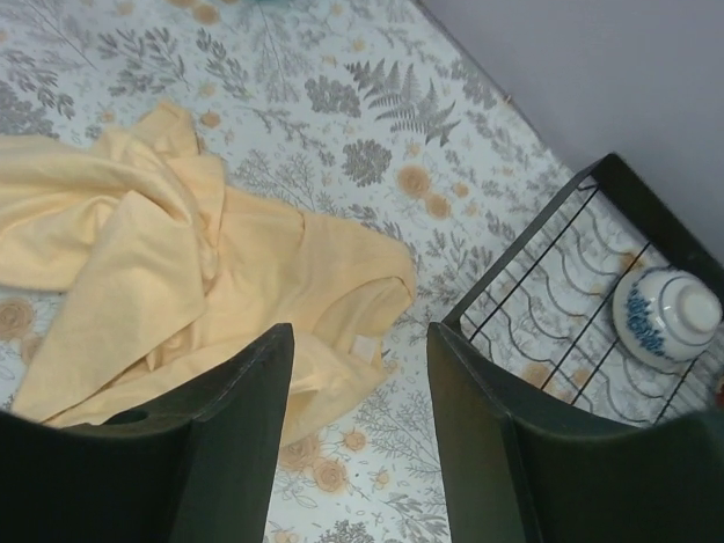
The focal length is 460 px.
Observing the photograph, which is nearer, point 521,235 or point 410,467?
point 410,467

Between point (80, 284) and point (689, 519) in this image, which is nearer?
point (689, 519)

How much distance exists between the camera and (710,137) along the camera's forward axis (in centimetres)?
45.0

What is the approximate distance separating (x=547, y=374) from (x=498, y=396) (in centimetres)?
45.7

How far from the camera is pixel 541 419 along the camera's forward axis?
72 mm

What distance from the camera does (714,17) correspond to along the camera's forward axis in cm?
39.2

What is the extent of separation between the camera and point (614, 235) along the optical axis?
56.3cm

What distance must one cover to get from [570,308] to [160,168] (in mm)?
460

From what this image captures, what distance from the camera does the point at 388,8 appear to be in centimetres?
59.6

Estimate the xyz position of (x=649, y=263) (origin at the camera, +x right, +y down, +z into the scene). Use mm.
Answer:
(350, -10, 549)

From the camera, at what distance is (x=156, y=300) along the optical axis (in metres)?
0.397

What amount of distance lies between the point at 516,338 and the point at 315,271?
0.233 meters

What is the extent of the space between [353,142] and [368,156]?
24mm

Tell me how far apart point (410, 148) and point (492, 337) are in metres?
0.239

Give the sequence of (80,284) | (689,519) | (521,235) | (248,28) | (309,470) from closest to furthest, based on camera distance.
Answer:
(689,519), (80,284), (309,470), (521,235), (248,28)

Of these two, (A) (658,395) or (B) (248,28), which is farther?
(B) (248,28)

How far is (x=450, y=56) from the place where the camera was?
1.947 feet

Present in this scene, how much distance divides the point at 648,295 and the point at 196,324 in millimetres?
468

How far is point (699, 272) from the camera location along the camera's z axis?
1.706 feet

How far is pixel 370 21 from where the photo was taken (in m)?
0.584

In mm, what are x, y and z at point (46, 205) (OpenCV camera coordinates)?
(-287, -60, 411)

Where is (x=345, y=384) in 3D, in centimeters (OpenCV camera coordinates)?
(-1.5, 10.3, 41.2)

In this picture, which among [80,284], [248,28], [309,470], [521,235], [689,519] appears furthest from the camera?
[248,28]
